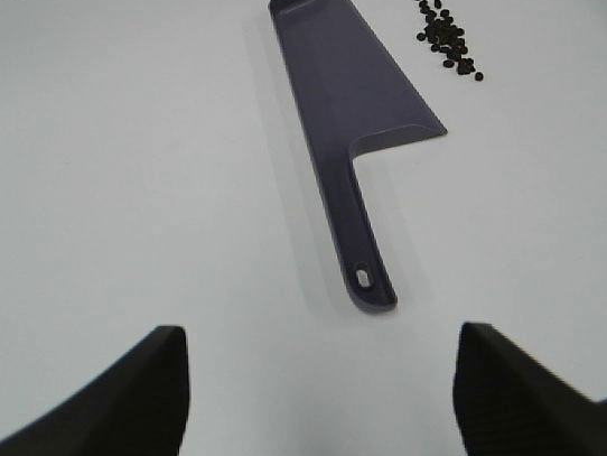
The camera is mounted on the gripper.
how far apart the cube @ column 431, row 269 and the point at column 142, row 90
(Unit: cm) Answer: can't see any cube
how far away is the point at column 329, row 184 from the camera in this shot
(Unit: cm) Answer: 43.9 cm
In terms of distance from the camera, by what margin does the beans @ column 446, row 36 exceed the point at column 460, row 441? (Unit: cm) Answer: 18.6 cm
